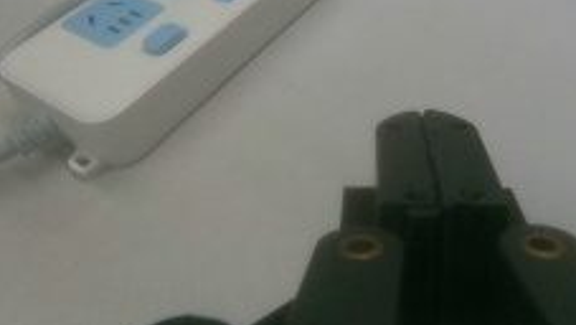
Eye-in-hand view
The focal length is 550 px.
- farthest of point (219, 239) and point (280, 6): Point (280, 6).
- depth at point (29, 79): 24 centimetres.
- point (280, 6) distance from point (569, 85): 14 centimetres.
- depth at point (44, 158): 25 centimetres.
